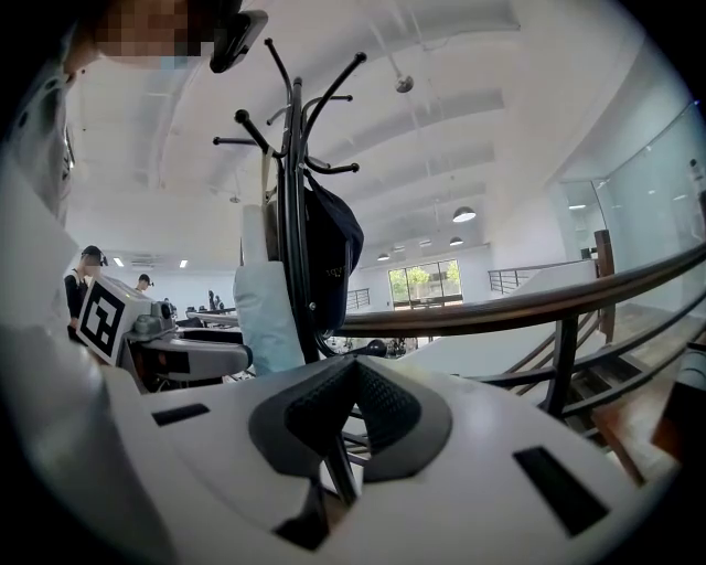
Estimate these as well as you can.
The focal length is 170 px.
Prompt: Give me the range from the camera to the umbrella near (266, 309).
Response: 170 millimetres.

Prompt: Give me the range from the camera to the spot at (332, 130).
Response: 2347 millimetres.

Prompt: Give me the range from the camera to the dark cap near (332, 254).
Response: 266 millimetres.

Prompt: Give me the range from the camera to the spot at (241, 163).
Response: 2346 millimetres.

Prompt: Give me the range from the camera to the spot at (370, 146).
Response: 2752 millimetres.

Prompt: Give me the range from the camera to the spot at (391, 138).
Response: 2565 millimetres.

